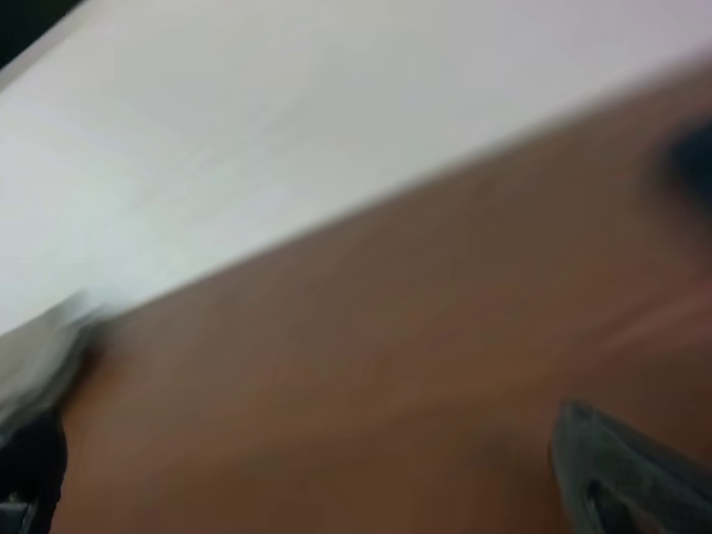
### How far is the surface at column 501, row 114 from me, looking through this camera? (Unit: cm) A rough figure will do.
In this image, the depth of the surface at column 501, row 114 is roughly 56 centimeters.

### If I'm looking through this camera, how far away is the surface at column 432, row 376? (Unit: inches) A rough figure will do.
Measured from the camera, the surface at column 432, row 376 is 14 inches away.

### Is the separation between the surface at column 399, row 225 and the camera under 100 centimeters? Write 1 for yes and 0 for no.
1

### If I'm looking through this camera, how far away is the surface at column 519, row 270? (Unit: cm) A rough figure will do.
The camera sees the surface at column 519, row 270 at a depth of 42 centimeters.

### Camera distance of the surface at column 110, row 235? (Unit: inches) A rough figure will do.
From where the picture was taken, the surface at column 110, row 235 is about 26 inches away.

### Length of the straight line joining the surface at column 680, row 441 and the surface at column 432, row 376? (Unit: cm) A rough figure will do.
distance from the surface at column 680, row 441 to the surface at column 432, row 376 is roughly 15 centimeters

